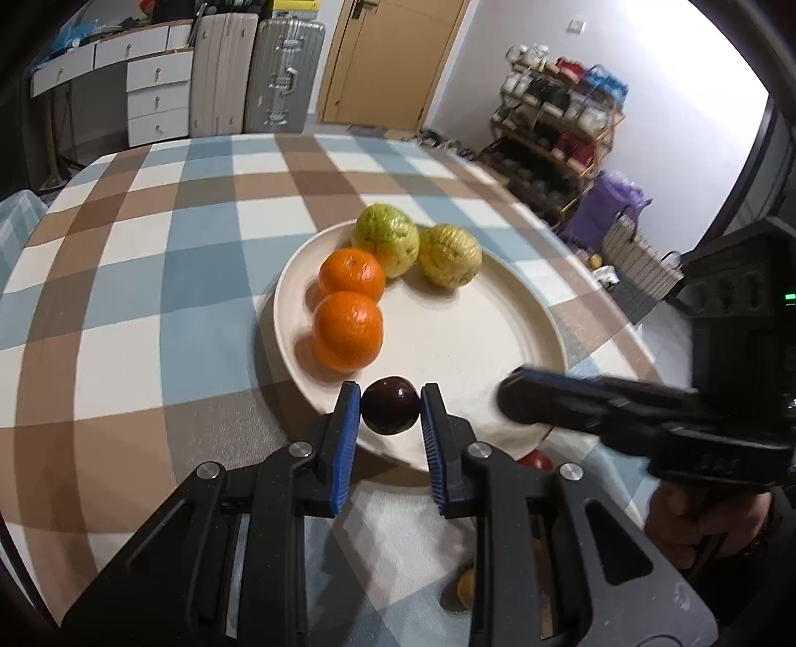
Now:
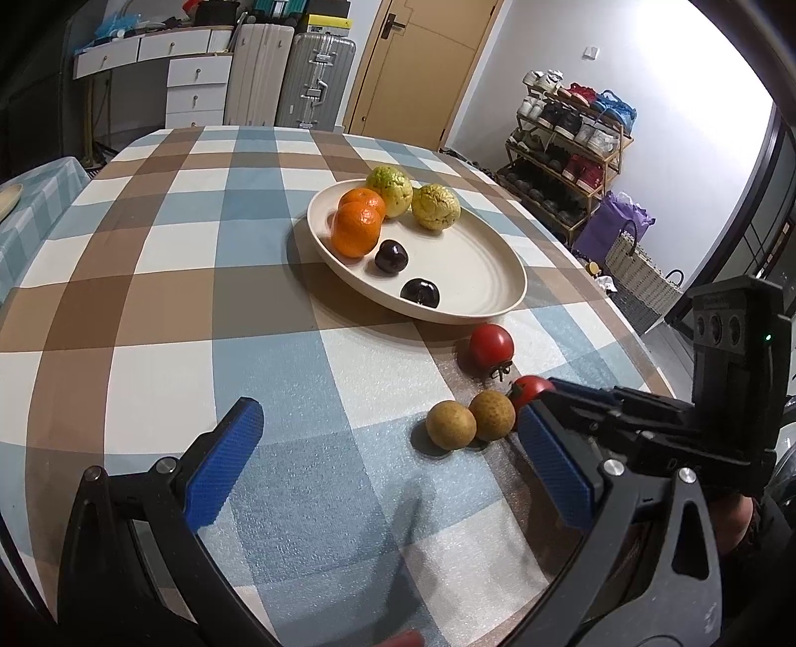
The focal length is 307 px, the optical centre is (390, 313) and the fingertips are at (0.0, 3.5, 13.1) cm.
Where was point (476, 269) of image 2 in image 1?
[503, 338]
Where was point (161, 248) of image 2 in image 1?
[96, 371]
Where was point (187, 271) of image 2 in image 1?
[131, 414]
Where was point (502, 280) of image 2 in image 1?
[533, 349]
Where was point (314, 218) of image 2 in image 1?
[286, 300]
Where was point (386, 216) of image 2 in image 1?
[382, 276]
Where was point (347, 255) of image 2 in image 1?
[335, 370]
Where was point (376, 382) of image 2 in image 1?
[383, 543]
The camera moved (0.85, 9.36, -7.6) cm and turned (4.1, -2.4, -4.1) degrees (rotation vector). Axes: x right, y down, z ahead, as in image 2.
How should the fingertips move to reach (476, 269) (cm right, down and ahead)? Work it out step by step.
In image 1: (503, 338)
Lens distortion: small
Without the rotation = (503, 338) rotated by (-4.1, 2.4, 4.1) degrees = (516, 370)
Shift in y = 370 − 269 = 101 px
Pixels from centre = 370 − 313 = 57 px
Depth = (focal length × move down − pixels from centre × move ahead) ÷ shift = (307 × 9.36 − 57 × (-7.6)) ÷ 101 = (2873.52 − (-433.2)) ÷ 101 = 3306.72 ÷ 101 = 32.7 cm
Right of the camera ≈ 9.5 cm
Down from the camera ≈ -4.8 cm
Offset = (right, down, depth) − fingertips = (9.5, -4.8, 32.7) − (0.0, 3.5, 13.1) = (9.5, -8.3, 19.6) cm
Is that point where the fingertips would close? no
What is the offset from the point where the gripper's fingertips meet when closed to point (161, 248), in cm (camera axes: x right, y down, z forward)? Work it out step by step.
In image 1: (96, 371)
Lens distortion: too large to triangulate
Estimated depth ≈ 21.3 cm
Right of the camera ≈ -20.5 cm
Down from the camera ≈ -5.8 cm
Offset = (right, down, depth) − fingertips = (-20.5, -5.8, 21.3) − (0.0, 3.5, 13.1) = (-20.5, -9.3, 8.2) cm
Is that point where the fingertips would close? no
